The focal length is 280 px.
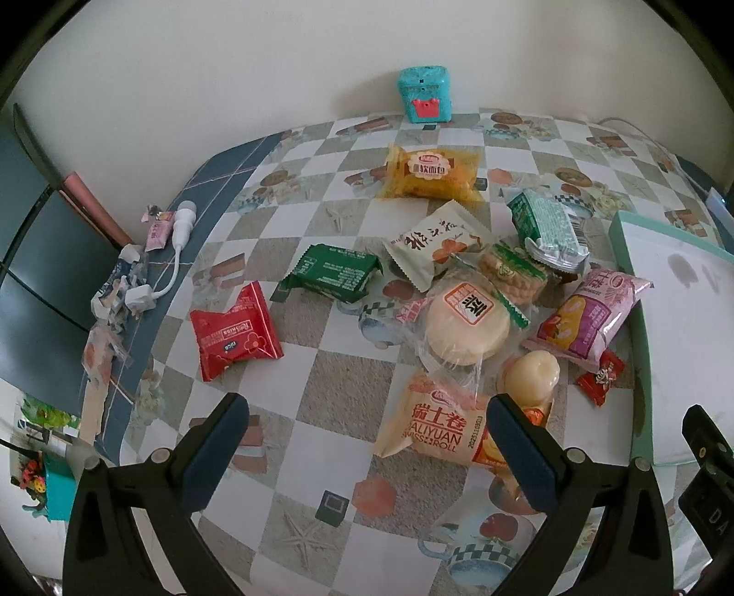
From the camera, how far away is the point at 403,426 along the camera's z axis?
15.5cm

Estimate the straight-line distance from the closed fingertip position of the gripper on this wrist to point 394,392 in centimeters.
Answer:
7.5

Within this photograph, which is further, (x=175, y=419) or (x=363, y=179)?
(x=363, y=179)

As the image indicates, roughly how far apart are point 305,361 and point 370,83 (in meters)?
0.493

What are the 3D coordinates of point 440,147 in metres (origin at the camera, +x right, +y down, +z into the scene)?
(0.103, -0.231, 0.330)

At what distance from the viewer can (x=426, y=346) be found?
0.542ft

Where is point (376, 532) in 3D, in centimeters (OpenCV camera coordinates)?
(0.8, 14.9, 15.1)

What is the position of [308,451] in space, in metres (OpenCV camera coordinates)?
(-0.043, 0.103, 0.193)

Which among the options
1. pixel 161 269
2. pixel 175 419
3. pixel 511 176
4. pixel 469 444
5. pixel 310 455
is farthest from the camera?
pixel 161 269

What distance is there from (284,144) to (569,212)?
51.1cm

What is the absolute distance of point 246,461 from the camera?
199mm

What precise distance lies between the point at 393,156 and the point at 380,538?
347 mm

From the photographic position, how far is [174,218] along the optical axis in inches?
17.02

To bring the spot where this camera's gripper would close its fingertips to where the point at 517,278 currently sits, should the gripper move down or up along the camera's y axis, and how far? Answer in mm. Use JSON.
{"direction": "up", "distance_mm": 58}

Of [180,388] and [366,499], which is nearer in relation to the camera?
[366,499]

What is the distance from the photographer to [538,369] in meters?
0.145

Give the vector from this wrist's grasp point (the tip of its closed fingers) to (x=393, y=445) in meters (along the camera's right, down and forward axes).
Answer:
(0.017, 0.041, 0.021)

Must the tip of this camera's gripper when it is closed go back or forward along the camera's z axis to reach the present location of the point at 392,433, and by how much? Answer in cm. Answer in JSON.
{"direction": "forward", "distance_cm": 2.8}

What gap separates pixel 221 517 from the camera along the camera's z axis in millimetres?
176

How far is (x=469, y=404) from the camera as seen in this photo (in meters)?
0.155

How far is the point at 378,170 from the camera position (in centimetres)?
33.4

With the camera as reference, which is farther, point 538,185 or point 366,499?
point 538,185

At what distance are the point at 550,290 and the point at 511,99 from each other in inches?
15.39

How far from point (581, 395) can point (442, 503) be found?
4.94 inches

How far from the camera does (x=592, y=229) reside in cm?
21.2

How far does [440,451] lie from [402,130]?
44.4 centimetres

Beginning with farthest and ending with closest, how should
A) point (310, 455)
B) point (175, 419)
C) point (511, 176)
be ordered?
point (511, 176) > point (175, 419) > point (310, 455)
